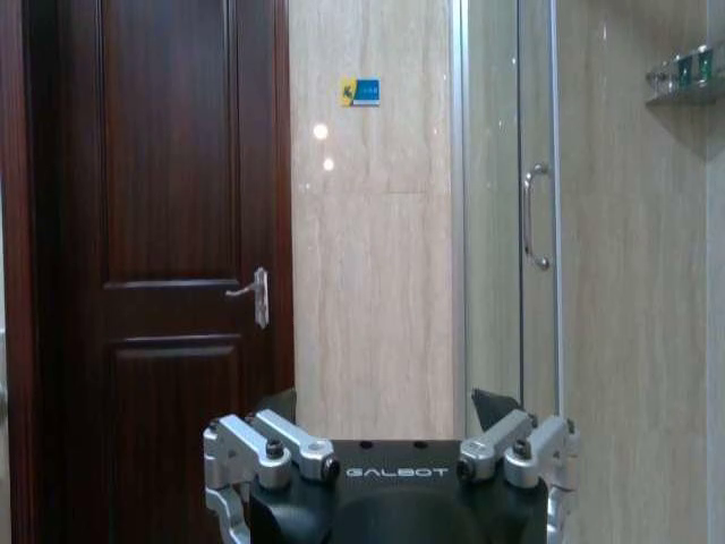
- estimated 3D distance, point (253, 299) to point (696, 503): 5.4 feet
- point (605, 380) camera range: 4.1 feet
- point (344, 237) depth: 3.9 feet
